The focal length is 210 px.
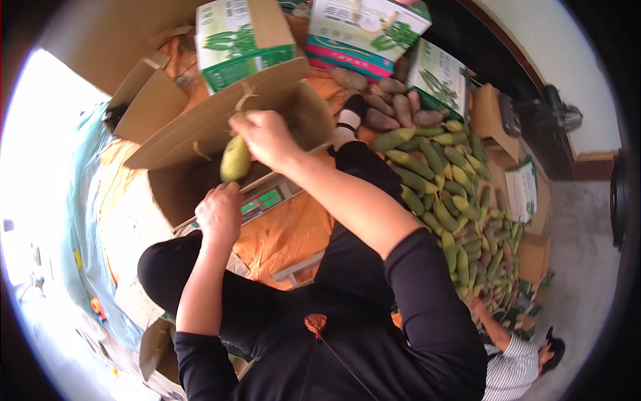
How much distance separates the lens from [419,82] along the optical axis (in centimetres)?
65.1

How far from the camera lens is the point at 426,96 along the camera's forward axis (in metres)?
0.676

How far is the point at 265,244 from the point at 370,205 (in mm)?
542

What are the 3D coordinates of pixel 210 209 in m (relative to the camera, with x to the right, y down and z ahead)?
(-0.170, 0.017, 0.303)

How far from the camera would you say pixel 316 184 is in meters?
0.259

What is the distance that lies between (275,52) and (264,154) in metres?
0.385

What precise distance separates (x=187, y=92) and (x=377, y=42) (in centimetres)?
75.8

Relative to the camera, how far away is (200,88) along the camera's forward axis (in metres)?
0.719

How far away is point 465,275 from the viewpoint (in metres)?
0.751

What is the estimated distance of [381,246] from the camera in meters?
0.255

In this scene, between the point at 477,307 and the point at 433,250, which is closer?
the point at 433,250

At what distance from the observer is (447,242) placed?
71.5 cm

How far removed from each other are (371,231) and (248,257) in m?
0.584

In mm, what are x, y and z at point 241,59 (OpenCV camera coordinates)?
(-191, -363, 414)

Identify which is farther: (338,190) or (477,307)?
(477,307)

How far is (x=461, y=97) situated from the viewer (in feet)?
2.201

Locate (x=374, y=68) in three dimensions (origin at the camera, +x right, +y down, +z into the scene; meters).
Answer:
(0.225, -0.498, 0.639)

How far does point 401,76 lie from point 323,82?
38.1 centimetres

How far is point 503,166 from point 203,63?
1614mm

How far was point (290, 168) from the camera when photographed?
0.845 ft
